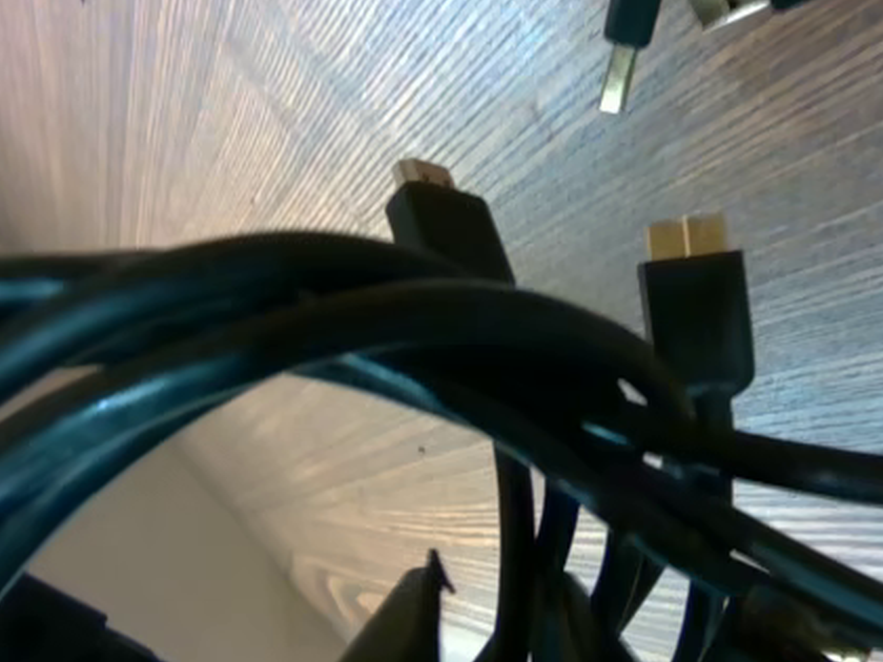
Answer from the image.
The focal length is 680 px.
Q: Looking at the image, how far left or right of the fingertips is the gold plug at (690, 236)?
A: It comes to 3.0 centimeters to the right.
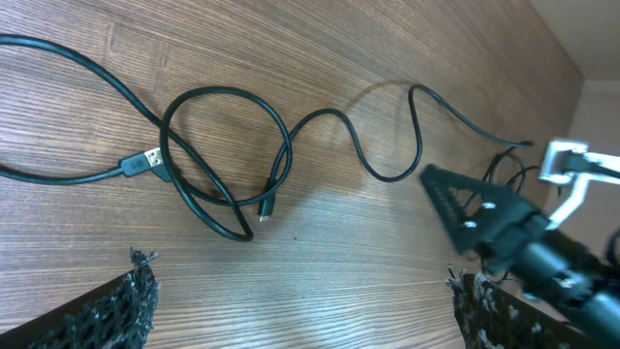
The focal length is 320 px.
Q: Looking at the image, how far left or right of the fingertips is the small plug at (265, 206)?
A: It comes to 4.4 centimeters to the left.
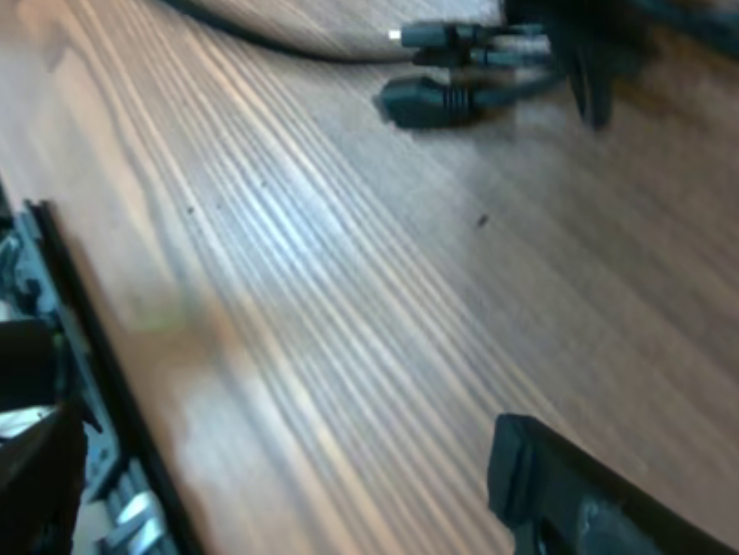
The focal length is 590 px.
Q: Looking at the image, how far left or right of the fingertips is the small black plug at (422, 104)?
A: It comes to 4.8 centimeters to the right.
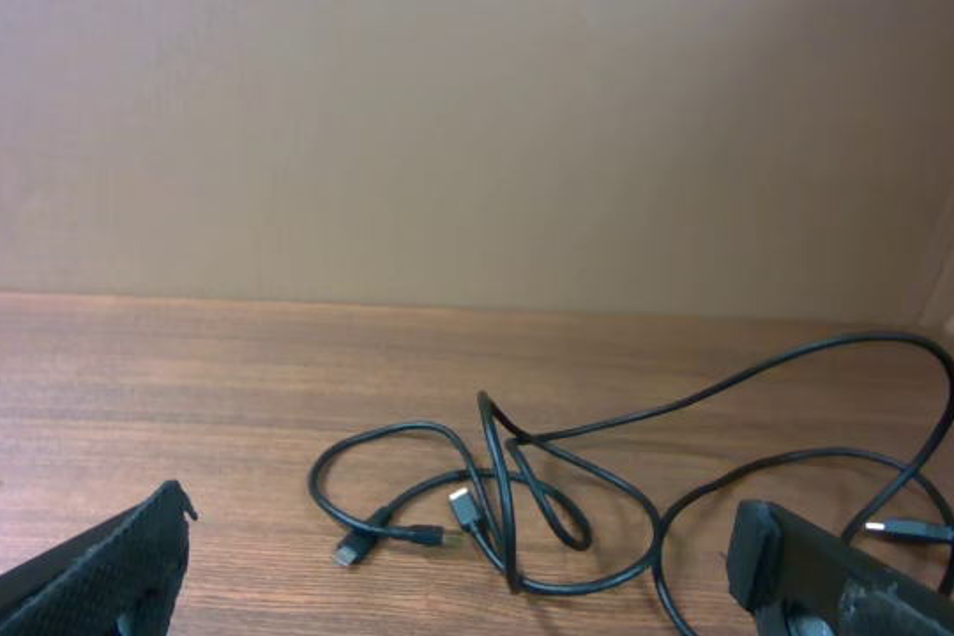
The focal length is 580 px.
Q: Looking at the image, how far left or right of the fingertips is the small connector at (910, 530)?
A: It comes to 26.5 centimeters to the right.
